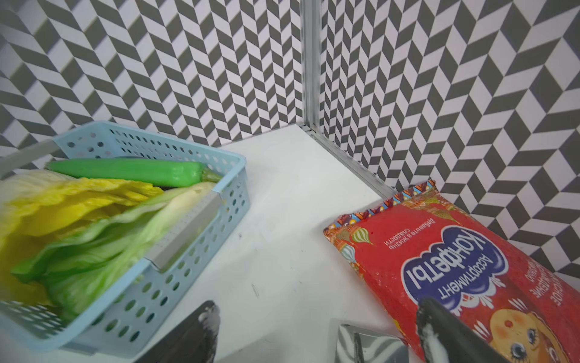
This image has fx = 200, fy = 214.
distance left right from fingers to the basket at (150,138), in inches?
Left 9.3 inches

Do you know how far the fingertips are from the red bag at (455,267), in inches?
7.3 inches

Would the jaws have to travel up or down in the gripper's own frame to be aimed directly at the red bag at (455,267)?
Down

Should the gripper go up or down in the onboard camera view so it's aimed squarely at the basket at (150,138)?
Up

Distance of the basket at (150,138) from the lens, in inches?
12.2 inches

